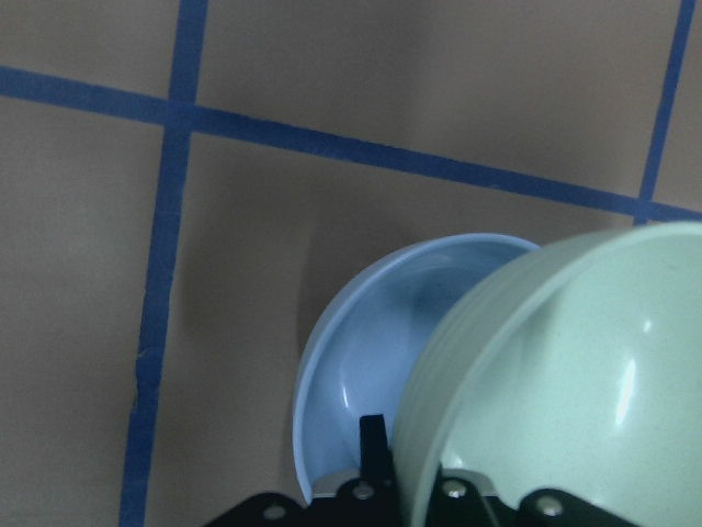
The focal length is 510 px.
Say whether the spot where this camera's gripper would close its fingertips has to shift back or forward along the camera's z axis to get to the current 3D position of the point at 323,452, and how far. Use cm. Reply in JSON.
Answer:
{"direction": "forward", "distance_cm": 4.7}

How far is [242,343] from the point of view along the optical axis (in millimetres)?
216

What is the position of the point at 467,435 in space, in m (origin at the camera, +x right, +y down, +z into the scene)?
(0.037, 0.055, 0.166)

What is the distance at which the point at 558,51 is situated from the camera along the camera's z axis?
0.243 meters

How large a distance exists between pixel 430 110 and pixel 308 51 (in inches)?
2.33

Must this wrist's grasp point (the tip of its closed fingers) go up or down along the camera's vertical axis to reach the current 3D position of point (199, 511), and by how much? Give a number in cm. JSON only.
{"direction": "down", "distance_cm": 5.0}

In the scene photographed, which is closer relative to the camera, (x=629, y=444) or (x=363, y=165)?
(x=629, y=444)

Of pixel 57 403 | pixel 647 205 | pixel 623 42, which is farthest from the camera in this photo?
pixel 647 205

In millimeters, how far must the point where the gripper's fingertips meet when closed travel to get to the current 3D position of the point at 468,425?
26

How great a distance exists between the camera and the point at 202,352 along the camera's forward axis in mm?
211

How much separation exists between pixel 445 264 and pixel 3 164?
0.170 m

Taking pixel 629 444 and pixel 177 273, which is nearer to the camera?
pixel 629 444

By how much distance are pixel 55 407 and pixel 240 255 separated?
92 millimetres

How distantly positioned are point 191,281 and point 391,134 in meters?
0.105

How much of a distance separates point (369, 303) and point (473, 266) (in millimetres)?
47

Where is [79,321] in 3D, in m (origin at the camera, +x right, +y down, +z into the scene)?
(-0.105, 0.021, 0.195)

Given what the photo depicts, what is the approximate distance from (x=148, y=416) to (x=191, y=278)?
0.197 feet

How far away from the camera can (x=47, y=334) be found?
19.2 centimetres

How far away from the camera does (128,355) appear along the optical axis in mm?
203

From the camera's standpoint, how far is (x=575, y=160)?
25.7 centimetres

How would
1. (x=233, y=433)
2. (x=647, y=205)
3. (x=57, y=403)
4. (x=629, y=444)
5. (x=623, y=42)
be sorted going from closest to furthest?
(x=629, y=444) → (x=57, y=403) → (x=233, y=433) → (x=623, y=42) → (x=647, y=205)

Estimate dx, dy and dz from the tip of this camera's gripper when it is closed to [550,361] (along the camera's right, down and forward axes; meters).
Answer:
(0.052, -0.026, 0.007)

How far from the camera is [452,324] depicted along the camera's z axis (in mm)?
142

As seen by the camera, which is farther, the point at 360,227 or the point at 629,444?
the point at 360,227

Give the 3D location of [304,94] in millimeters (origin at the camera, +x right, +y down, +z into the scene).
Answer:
(-20, -70, 208)

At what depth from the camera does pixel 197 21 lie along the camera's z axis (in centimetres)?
19.1

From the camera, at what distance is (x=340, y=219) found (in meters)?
0.220
